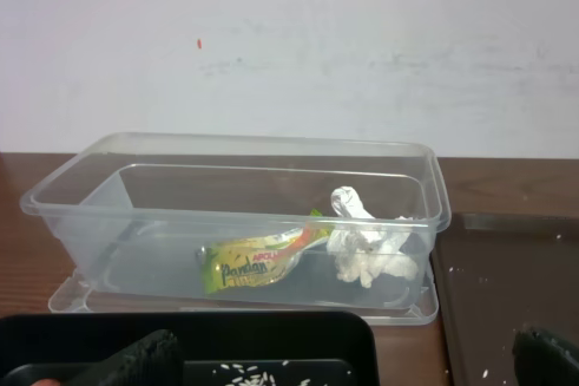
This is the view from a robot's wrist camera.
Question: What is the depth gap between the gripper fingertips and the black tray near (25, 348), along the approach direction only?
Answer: 12.9 centimetres forward.

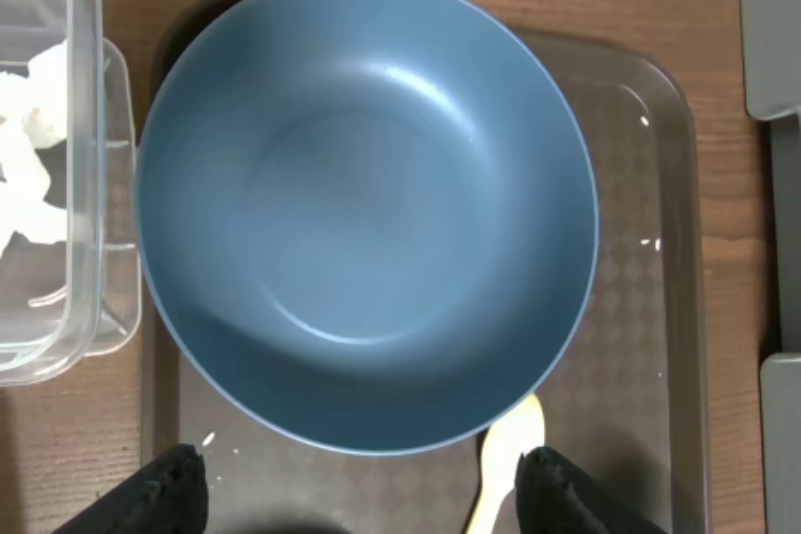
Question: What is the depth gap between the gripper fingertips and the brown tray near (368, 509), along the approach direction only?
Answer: 12.2 centimetres forward.

